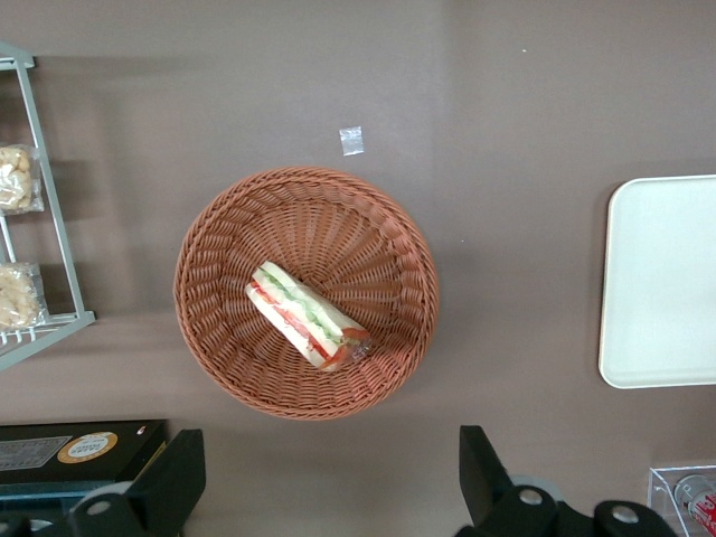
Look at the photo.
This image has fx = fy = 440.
[INFO] measured depth of the spot at column 73, row 187: 51.7 centimeters
[INFO] estimated 3D distance, the sandwich at column 308, row 317 to the spot at column 358, row 162: 19.3 centimeters
[INFO] depth reading for the spot at column 471, row 285: 53.8 centimeters
